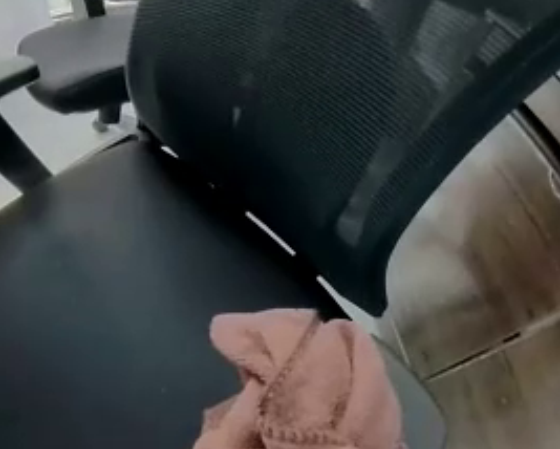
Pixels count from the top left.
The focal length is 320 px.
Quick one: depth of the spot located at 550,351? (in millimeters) Approximately 272 millimeters
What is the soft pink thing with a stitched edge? A cloth or small towel
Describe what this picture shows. A pink cloth is bunched up on the black seat of a mesh-backed office chair, with part of another dark chair behind it and a brown wood-look surface on the right.
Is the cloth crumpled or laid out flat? Crumpled
